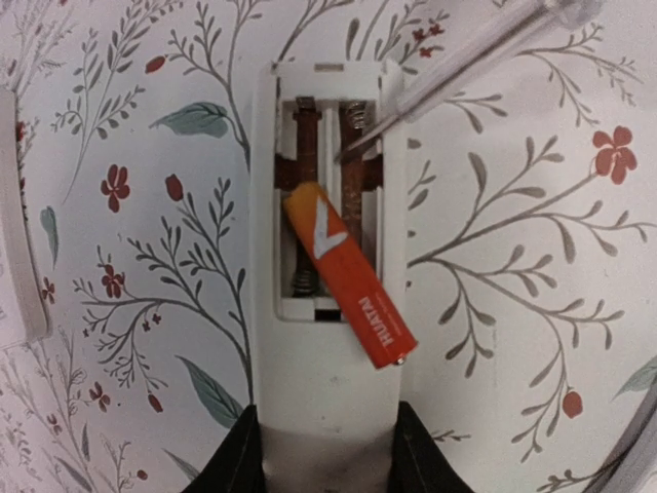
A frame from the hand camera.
true distance the point at (168, 91) to the point at (83, 431) - 17 cm
camera-to-point at (168, 91) distance - 11 cm
the point at (30, 328) depth estimate - 12 cm
